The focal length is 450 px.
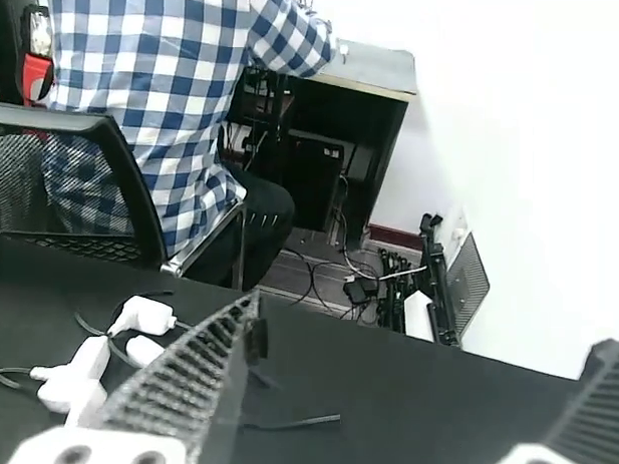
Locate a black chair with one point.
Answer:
(77, 182)

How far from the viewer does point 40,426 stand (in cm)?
40.3

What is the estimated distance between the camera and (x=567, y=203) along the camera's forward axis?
83.3 cm

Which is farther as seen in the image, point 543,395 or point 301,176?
point 301,176

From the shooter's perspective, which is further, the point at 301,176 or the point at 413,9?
the point at 301,176

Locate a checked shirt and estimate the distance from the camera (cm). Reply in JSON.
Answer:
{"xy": [158, 81], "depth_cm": 67.5}

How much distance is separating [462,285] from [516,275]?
0.261m

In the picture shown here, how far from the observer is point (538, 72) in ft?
3.536

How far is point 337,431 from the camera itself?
440 millimetres

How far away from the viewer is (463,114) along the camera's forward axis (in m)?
1.451

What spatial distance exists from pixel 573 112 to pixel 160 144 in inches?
29.83

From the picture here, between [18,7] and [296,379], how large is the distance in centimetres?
202.4

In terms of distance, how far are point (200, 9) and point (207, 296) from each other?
1.357 ft

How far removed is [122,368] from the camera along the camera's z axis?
0.455 metres

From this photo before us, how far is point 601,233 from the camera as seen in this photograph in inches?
28.24

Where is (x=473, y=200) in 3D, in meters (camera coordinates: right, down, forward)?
(0.461, -0.088, 1.297)

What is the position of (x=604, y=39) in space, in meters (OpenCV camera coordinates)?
(0.526, -0.344, 0.816)

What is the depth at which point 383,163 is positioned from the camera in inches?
63.96

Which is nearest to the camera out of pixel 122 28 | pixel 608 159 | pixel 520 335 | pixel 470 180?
pixel 122 28
